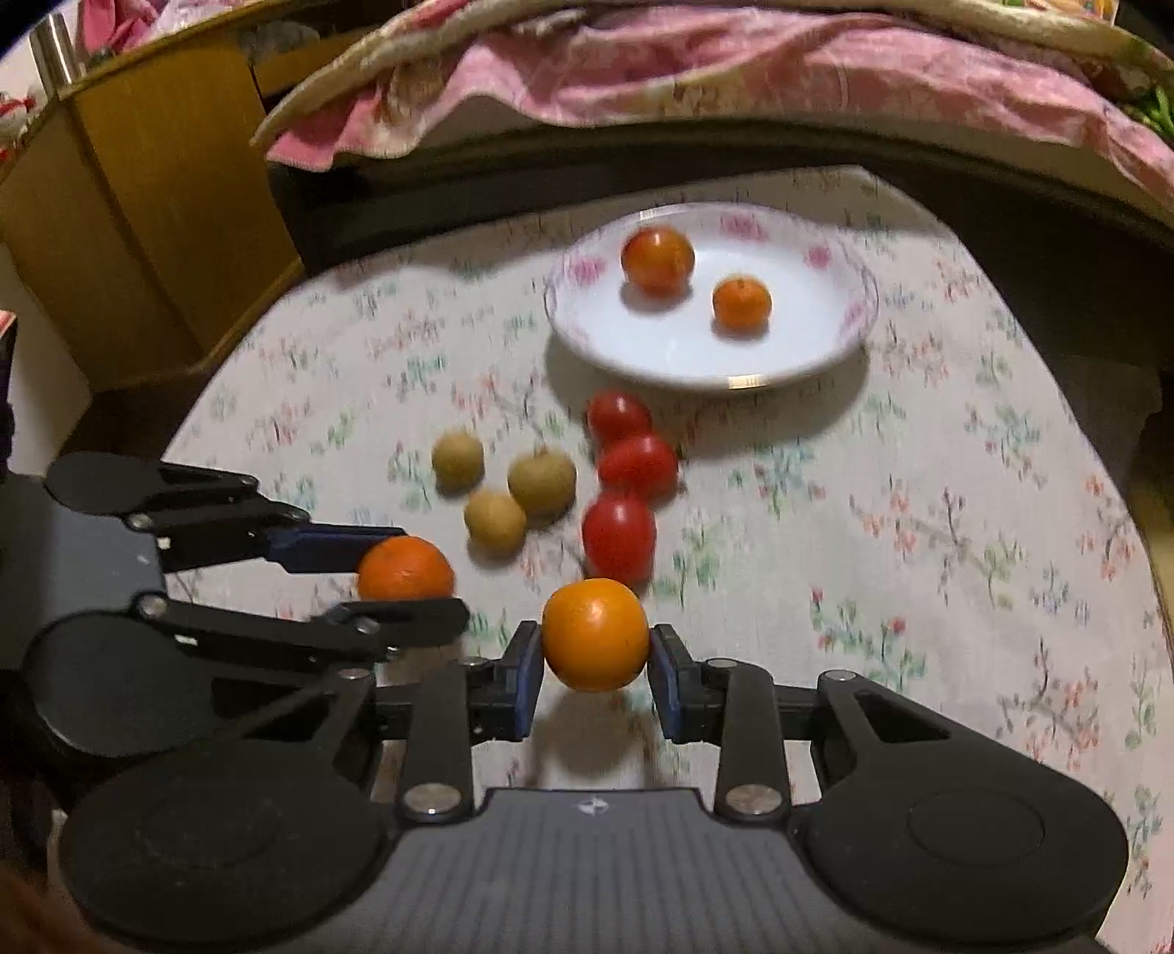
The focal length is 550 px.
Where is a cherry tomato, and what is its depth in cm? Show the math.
Position in the image: (617, 525)
Edge pixels: (581, 535), (654, 542)
Span in the image = sqrt((654 - 581)^2 + (542 - 535)^2) = 73 px
Physical span: about 2.8 cm
Depth = focal length * physical span / span in the image = 550 * 2.8 / 73 = 21.1 cm
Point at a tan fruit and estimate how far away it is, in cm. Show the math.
Position in the image: (495, 521)
Edge pixels: (469, 497), (520, 548)
Span in the image = sqrt((520 - 469)^2 + (548 - 497)^2) = 72 px
Physical span: about 3.1 cm
Depth = focal length * physical span / span in the image = 550 * 3.1 / 72 = 23.7 cm
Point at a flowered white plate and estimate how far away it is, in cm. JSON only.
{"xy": [821, 289], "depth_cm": 28.4}
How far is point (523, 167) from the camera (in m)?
0.372
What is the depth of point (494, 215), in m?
0.403
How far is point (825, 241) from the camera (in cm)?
28.4
